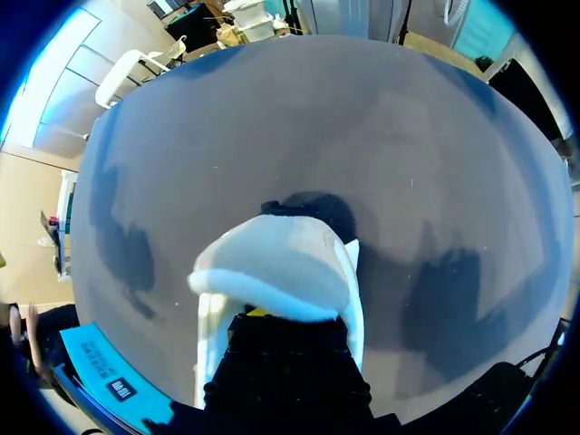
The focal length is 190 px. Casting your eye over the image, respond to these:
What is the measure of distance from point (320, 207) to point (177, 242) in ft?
0.533

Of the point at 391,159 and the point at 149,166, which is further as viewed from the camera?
the point at 149,166

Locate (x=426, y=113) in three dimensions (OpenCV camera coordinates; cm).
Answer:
(15.2, -11.9, 14.4)

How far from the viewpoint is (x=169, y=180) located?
20.6cm

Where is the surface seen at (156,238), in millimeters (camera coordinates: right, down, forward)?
(-169, 21, 203)

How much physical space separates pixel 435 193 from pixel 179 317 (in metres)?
0.310

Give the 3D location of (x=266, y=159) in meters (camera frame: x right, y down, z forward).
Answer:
(-0.020, -0.061, 0.177)

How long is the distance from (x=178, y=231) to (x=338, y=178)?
181mm

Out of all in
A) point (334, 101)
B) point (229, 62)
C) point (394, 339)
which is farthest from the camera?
point (229, 62)

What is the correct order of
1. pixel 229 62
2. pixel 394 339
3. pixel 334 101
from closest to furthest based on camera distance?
pixel 394 339, pixel 334 101, pixel 229 62

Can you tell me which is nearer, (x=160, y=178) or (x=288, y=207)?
(x=288, y=207)

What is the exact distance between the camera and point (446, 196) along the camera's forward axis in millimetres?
136

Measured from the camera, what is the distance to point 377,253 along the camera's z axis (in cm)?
14.8

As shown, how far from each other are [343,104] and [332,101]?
0.013 m

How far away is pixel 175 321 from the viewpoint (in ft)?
0.617

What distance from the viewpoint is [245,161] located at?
0.598ft

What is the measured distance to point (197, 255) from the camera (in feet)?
0.610

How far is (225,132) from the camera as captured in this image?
7.57 inches

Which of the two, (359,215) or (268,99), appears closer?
(359,215)

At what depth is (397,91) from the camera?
0.153 m

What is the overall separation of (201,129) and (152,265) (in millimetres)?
186

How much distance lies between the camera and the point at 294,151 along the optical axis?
0.564 ft

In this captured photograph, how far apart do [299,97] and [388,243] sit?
17.2cm
